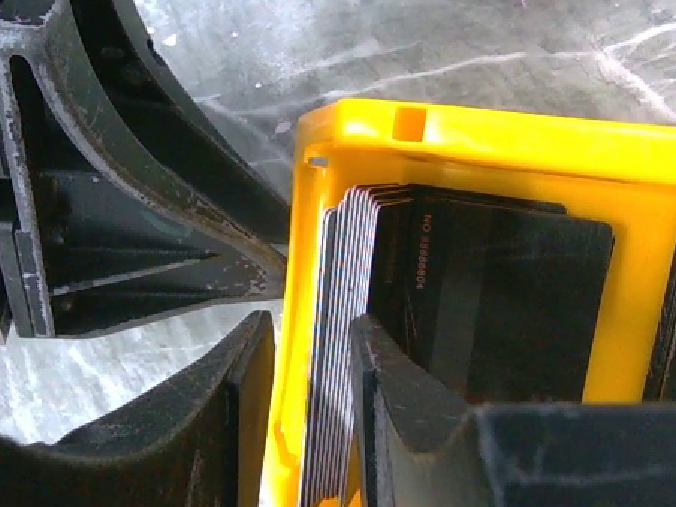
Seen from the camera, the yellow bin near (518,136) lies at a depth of 109 mm.
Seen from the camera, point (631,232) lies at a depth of 165 mm.
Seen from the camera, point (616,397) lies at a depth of 172 mm.
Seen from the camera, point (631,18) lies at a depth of 167 mm.
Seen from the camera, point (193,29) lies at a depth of 239 mm.
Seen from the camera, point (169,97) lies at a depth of 173 mm.
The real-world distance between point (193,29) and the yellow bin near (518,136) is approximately 174 mm.
